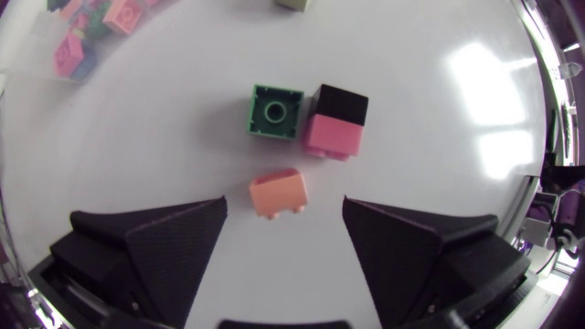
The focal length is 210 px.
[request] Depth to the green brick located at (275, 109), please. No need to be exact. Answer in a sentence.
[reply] The green brick located at (275, 109) sits 13 cm from the camera.
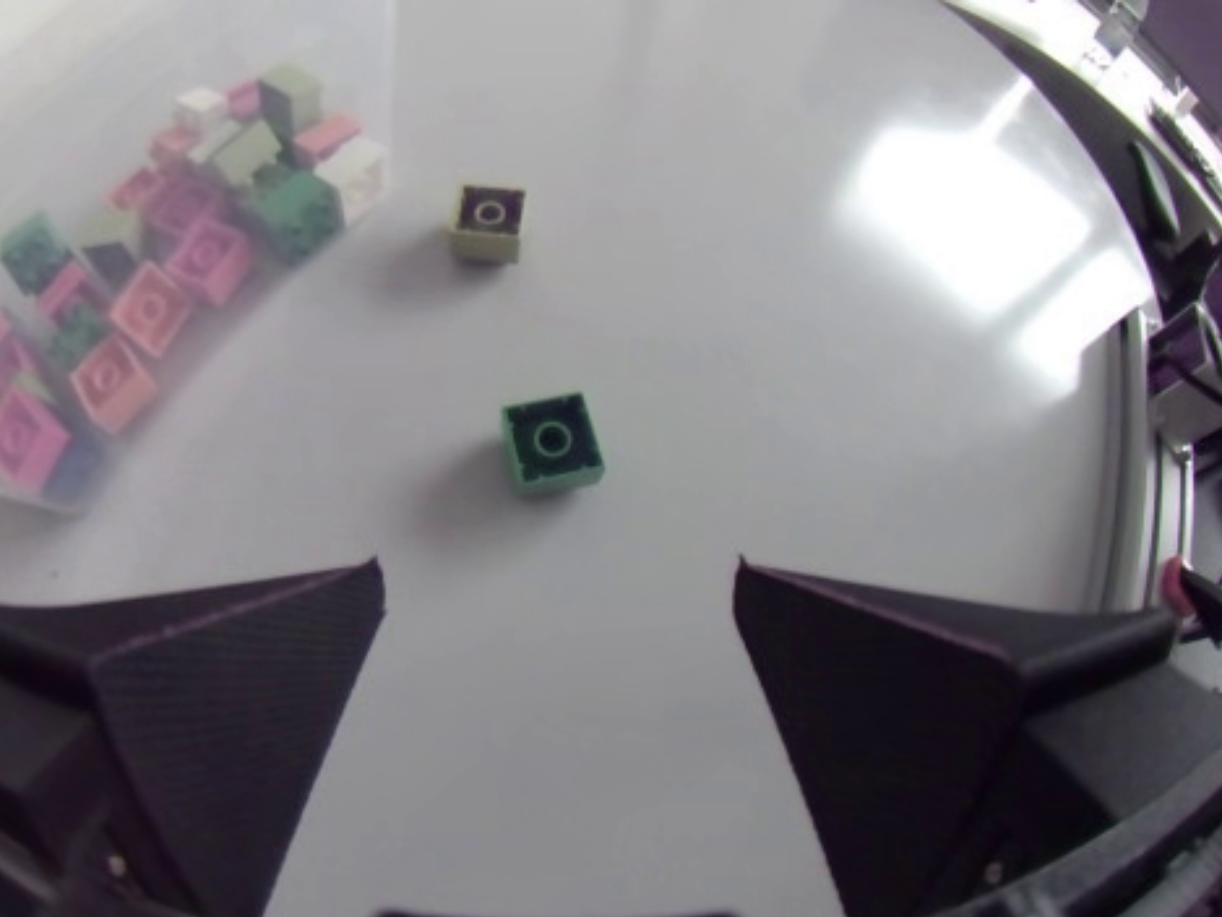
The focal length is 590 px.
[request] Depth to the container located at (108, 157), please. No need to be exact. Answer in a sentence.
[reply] The container located at (108, 157) sits 12 cm from the camera.
